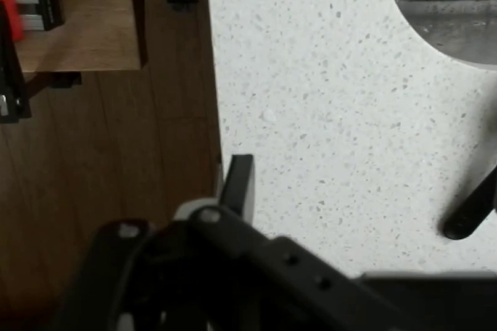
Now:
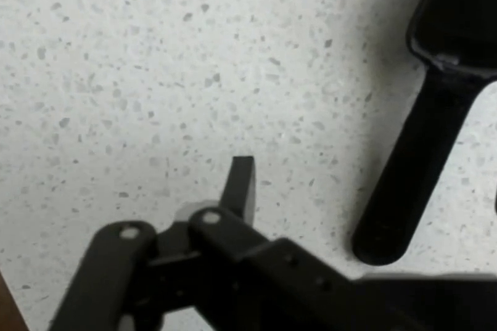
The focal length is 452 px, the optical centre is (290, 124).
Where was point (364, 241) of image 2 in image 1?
[450, 225]
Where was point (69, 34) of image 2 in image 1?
[325, 88]
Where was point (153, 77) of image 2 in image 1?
[363, 119]
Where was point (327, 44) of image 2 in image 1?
[463, 115]
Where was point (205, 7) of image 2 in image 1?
[405, 86]
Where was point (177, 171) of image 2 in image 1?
[358, 172]
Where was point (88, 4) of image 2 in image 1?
[342, 74]
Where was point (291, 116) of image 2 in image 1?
[431, 151]
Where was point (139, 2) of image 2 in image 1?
[370, 78]
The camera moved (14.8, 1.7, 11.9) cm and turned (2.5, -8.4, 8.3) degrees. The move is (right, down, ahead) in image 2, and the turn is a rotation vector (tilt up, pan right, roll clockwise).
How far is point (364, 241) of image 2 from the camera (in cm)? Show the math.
Match in image 1: (450, 225)
Lens distortion: small
Without the rotation = (450, 225) rotated by (-2.5, 8.4, -8.3) degrees = (547, 222)
Shift in x = 547 - 364 = 183 px
Pixels from centre = 547 - 290 = 257 px
Depth = (focal length * move right - pixels from centre * move ahead) / shift = (452 * 14.8 - 257 * 11.9) / 183 = (6689.6 - 3058.3) / 183 = 3631.3 / 183 = 19.8 cm
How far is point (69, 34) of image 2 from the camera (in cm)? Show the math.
Match in image 1: (325, 88)
Lens distortion: small
Without the rotation = (325, 88) rotated by (-2.5, 8.4, -8.3) degrees = (388, 98)
Shift in x = 388 - 69 = 319 px
Pixels from centre = 388 - 290 = 98 px
Depth = (focal length * move right - pixels from centre * move ahead) / shift = (452 * 14.8 - 98 * 11.9) / 319 = (6689.6 - 1166.2) / 319 = 5523.4 / 319 = 17.3 cm
